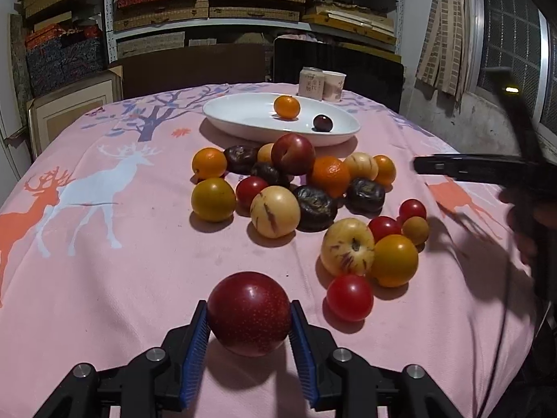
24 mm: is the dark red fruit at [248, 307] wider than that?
yes
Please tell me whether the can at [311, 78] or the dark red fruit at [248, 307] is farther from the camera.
the can
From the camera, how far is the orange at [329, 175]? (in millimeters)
approx. 219 mm
